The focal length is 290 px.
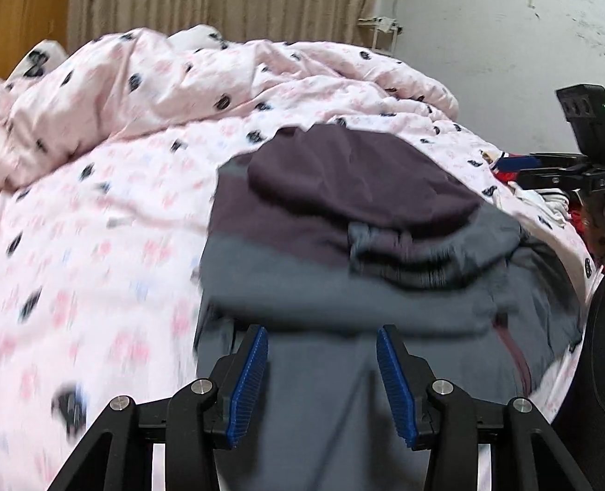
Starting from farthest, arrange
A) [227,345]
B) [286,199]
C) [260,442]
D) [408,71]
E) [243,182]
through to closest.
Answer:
1. [408,71]
2. [243,182]
3. [286,199]
4. [227,345]
5. [260,442]

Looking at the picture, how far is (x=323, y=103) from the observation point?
0.499 meters

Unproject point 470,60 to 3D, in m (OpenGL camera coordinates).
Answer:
(0.958, 1.109, -1.195)

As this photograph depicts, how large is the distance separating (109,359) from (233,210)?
5.46 inches

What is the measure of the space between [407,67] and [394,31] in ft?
5.112

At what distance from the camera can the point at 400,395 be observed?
2.87 inches

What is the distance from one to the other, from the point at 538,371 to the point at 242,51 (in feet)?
2.069

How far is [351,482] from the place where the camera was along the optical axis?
9.3cm

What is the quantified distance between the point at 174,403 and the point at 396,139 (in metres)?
0.343

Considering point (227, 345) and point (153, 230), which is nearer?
point (227, 345)

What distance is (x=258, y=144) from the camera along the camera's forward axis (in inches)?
16.18

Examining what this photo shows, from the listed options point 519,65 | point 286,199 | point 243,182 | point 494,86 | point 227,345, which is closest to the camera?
point 227,345

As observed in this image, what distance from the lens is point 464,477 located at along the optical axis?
37 mm

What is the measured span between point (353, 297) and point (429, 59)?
2.023 m

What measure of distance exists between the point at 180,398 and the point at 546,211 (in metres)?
0.522

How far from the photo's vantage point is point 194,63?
0.421 m

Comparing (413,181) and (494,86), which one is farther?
(494,86)

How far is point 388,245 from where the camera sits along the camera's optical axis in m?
0.164

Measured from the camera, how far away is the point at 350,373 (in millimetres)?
128

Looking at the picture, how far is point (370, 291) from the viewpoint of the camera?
0.154 meters

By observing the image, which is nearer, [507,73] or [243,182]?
[243,182]

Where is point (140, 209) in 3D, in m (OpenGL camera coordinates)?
(-0.165, 0.038, -0.256)

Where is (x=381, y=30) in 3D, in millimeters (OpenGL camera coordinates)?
(537, 1563, -1565)
